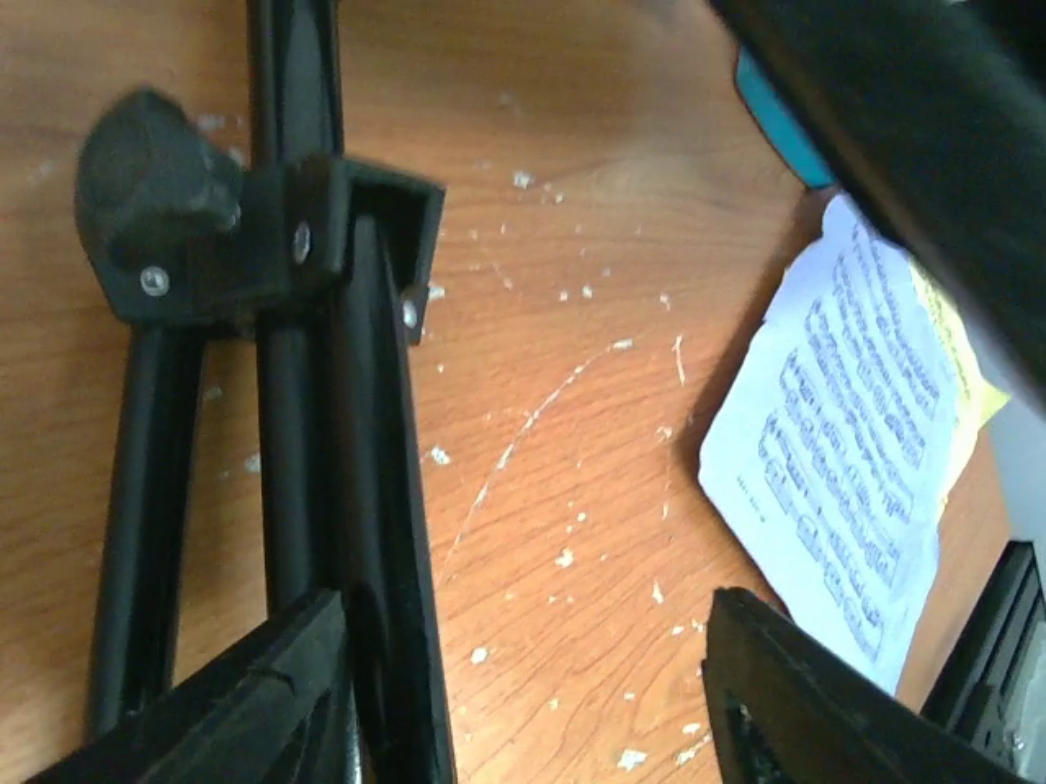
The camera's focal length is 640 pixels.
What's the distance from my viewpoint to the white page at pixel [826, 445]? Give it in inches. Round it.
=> About 13 inches from the camera.
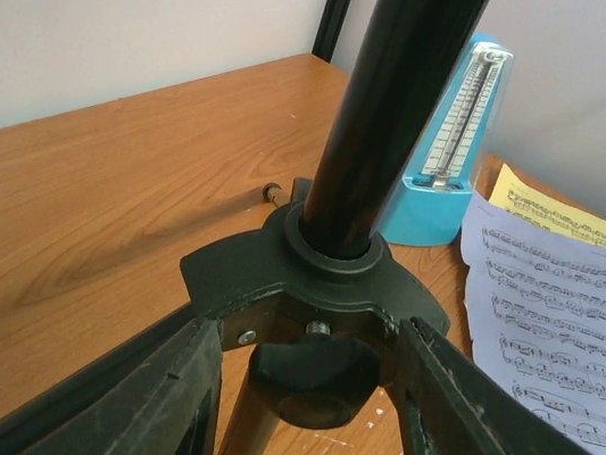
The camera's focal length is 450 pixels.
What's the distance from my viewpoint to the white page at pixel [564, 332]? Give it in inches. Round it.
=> About 16 inches from the camera.
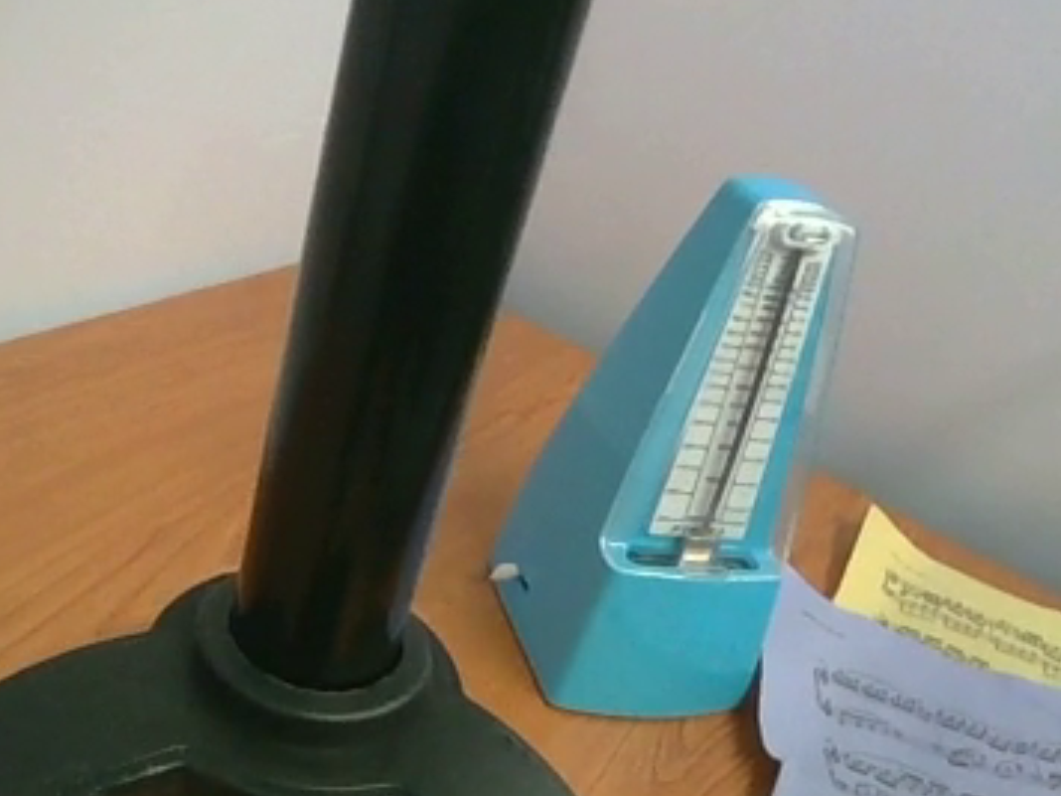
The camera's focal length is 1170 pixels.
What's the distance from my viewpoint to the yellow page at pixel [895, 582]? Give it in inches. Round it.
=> About 24 inches from the camera.
